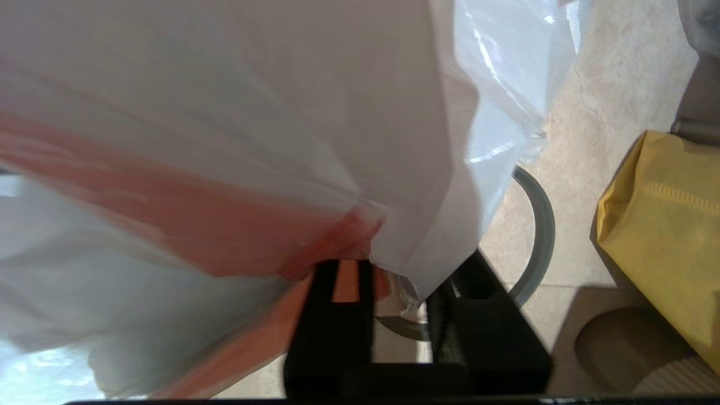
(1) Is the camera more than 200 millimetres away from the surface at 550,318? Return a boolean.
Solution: True
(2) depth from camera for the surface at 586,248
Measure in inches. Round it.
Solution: 19 inches.
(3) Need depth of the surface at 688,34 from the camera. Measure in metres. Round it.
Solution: 0.40 metres.
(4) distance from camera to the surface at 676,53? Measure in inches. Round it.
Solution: 16 inches.
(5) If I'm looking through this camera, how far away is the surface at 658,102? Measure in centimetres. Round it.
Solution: 42 centimetres.
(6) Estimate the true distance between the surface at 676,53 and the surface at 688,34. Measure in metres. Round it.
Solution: 0.02 metres.
